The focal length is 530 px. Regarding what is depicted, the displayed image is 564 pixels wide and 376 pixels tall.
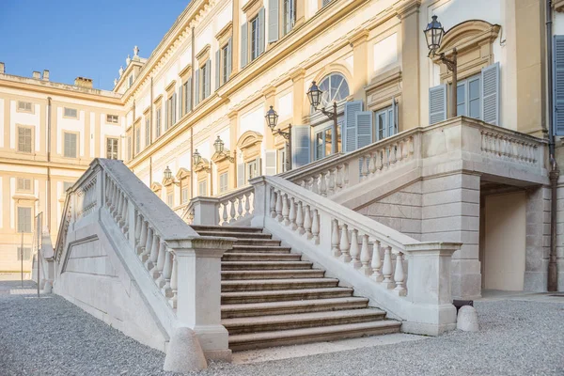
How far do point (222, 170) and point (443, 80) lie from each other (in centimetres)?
1328

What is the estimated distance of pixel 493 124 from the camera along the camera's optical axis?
11.3 metres

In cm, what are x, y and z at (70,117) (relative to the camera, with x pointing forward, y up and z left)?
(4097, 537, 1624)

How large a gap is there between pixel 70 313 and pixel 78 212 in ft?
7.97

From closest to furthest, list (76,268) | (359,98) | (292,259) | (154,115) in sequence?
(292,259) < (76,268) < (359,98) < (154,115)

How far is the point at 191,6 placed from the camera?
2911cm

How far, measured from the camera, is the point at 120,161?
854 cm

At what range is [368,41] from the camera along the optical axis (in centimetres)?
1580

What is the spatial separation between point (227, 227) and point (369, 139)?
7067mm

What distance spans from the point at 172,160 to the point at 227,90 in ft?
28.2

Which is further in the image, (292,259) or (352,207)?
(352,207)

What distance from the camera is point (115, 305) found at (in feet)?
23.2

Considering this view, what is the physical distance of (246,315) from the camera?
245 inches

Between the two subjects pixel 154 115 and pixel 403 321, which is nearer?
pixel 403 321

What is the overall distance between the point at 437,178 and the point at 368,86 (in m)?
5.59

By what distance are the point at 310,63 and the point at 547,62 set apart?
867 cm

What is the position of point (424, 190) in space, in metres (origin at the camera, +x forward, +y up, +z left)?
(10.96, -0.05, -2.92)

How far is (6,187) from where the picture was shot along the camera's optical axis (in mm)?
37250

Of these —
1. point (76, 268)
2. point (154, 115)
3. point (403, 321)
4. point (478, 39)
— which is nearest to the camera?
point (403, 321)

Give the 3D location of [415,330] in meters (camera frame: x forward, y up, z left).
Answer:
(6.53, -1.74, -1.64)

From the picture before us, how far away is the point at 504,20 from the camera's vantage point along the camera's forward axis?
12016 mm

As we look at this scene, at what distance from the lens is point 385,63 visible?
15156mm

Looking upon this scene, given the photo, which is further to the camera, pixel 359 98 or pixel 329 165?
pixel 359 98
